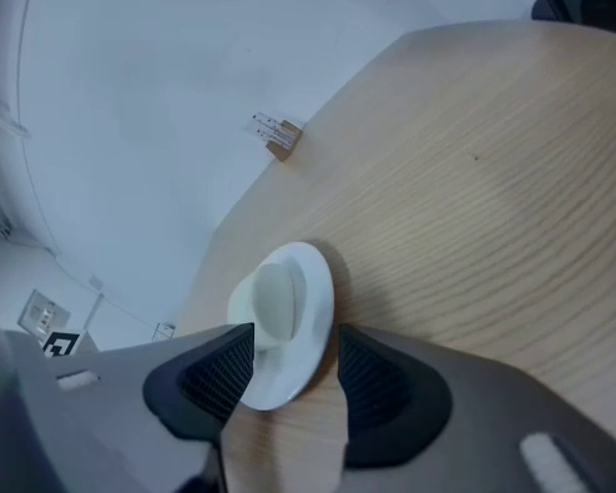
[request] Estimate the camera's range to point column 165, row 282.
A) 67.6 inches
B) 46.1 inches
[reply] B) 46.1 inches
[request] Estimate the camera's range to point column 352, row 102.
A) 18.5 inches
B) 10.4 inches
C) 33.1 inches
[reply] B) 10.4 inches
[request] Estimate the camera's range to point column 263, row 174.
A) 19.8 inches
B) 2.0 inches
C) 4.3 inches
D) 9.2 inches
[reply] A) 19.8 inches
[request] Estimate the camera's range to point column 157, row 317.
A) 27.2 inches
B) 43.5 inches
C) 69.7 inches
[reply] C) 69.7 inches
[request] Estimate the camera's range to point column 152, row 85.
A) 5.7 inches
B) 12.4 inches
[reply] B) 12.4 inches
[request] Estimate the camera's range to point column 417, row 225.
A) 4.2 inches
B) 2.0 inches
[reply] A) 4.2 inches
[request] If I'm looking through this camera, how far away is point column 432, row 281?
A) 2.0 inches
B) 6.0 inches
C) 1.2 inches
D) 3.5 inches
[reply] D) 3.5 inches
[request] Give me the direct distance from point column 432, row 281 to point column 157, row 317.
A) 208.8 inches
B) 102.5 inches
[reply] B) 102.5 inches
